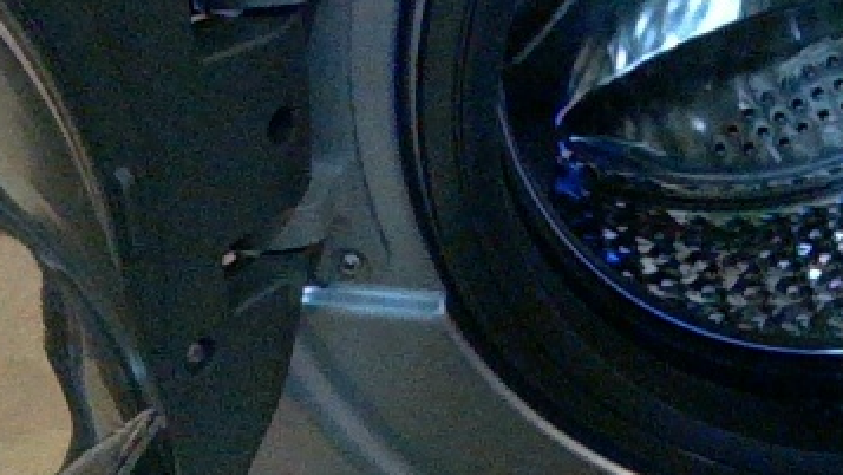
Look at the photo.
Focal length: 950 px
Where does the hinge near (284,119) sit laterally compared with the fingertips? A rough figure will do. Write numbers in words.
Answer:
Left by seven centimetres
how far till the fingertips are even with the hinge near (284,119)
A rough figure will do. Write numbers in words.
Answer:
Twenty centimetres
